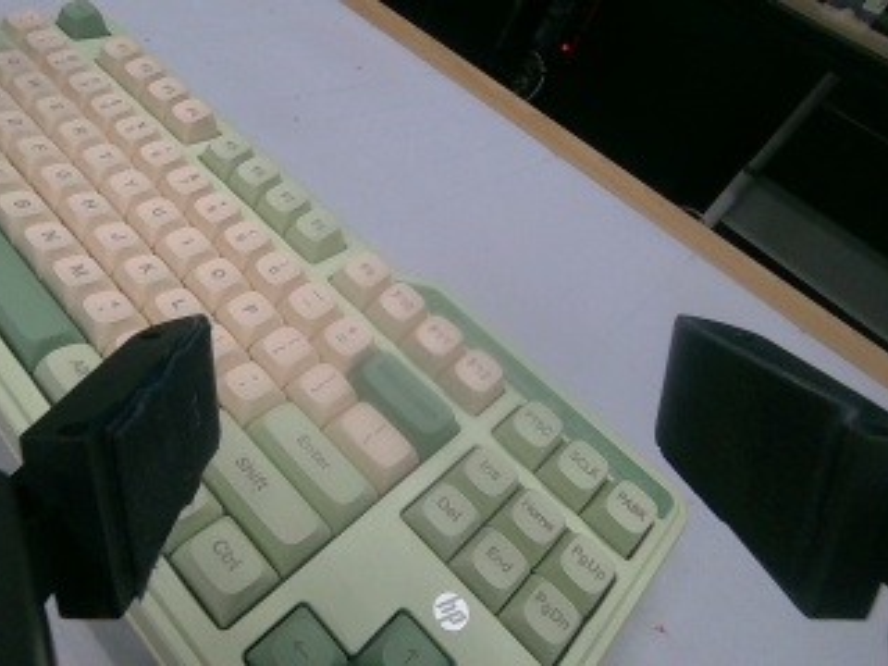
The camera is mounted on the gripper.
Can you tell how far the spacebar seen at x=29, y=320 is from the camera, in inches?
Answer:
7.1 in.
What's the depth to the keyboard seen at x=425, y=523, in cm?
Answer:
17.3 cm.
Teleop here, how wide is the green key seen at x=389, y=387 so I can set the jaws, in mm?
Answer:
16 mm.
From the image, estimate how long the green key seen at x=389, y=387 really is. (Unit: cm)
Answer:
3.8 cm.
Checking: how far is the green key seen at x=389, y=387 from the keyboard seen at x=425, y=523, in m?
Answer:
0.045 m.
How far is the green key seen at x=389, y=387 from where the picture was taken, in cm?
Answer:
19.7 cm.
